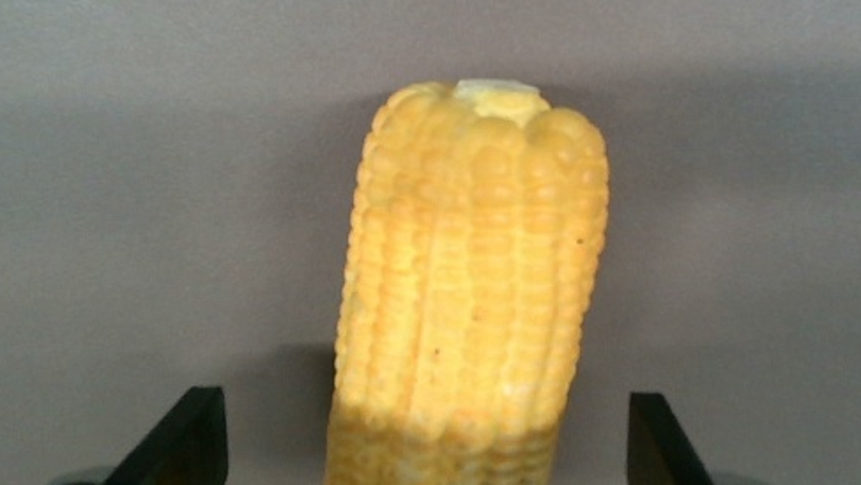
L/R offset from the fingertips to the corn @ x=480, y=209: Right by 11 mm
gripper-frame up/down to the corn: Up by 56 mm
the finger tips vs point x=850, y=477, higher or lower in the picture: Higher
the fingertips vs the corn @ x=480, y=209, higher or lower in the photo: Lower
